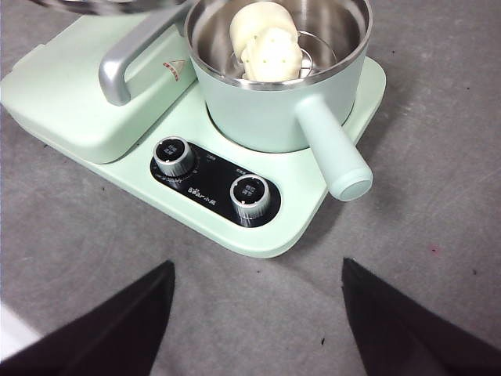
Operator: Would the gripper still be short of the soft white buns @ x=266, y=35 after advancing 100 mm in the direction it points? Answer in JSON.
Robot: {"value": true}
